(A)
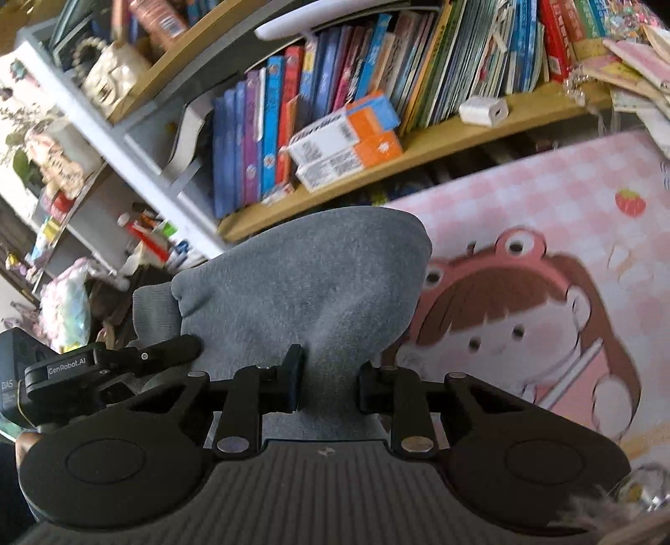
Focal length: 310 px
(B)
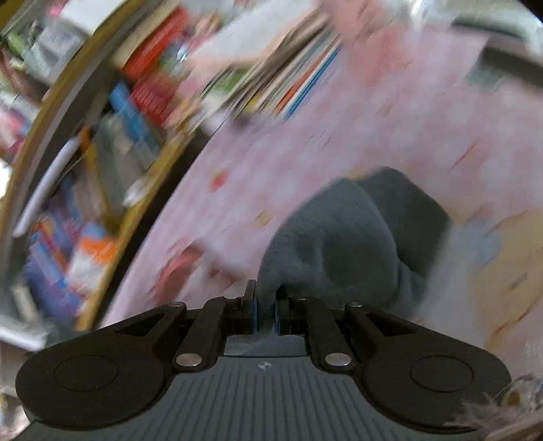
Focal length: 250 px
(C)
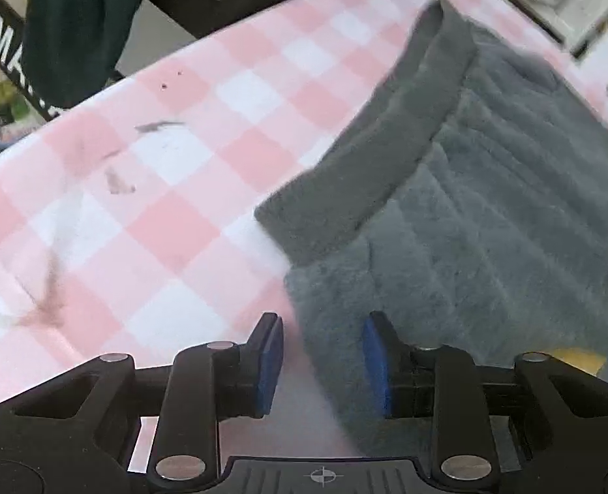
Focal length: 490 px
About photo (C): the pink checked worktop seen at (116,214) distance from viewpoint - 16.7cm
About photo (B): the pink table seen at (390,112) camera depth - 25.6cm
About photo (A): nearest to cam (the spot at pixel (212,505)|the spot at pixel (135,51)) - the spot at pixel (212,505)
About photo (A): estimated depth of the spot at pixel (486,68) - 30.0cm
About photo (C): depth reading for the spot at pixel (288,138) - 21.4cm
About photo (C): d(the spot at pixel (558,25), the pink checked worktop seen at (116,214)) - 50.9cm
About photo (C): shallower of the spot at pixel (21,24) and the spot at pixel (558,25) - the spot at pixel (558,25)
